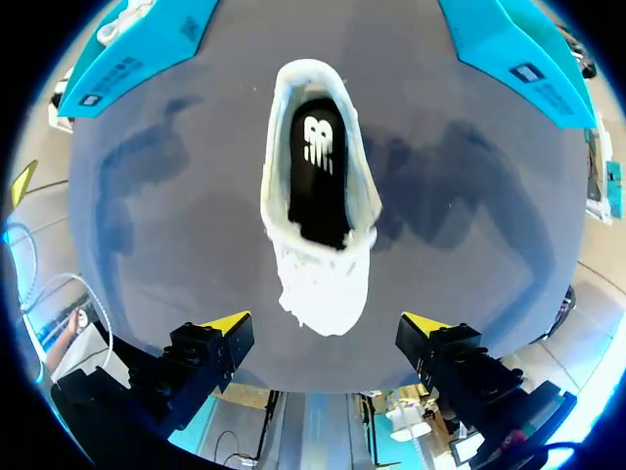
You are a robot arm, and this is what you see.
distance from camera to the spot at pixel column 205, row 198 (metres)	0.24
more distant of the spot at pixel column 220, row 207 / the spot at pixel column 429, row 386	spot at pixel column 220, row 207
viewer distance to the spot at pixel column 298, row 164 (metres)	0.20
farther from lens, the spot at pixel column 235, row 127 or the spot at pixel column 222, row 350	spot at pixel column 235, row 127
